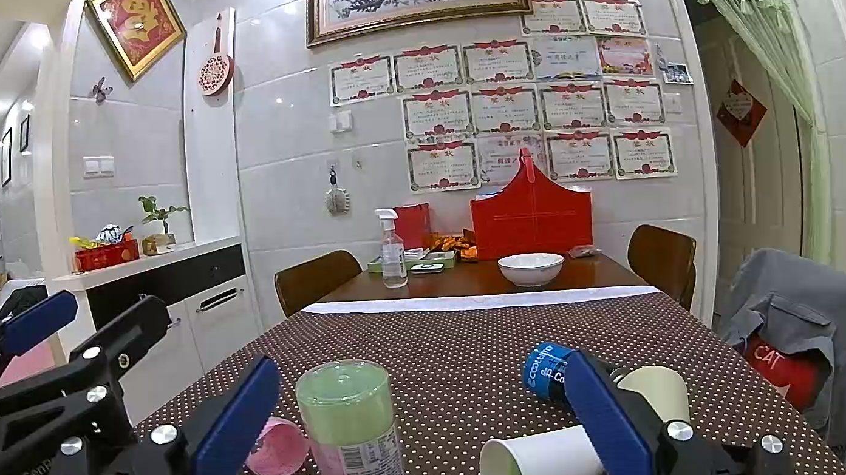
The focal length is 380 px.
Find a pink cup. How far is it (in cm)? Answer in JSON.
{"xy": [280, 450], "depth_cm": 33.0}
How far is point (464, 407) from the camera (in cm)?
42.3
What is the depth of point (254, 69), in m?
1.541
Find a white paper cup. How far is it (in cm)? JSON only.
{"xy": [533, 472], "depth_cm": 22.1}
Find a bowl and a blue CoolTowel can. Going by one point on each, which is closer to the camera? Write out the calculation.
Bowl: pixel (533, 269), depth ≈ 86.9 cm
Blue CoolTowel can: pixel (543, 373), depth ≈ 38.8 cm
Compare the depths: 38.8 < 86.9
Closer to the camera: blue CoolTowel can
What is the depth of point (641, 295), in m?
0.709
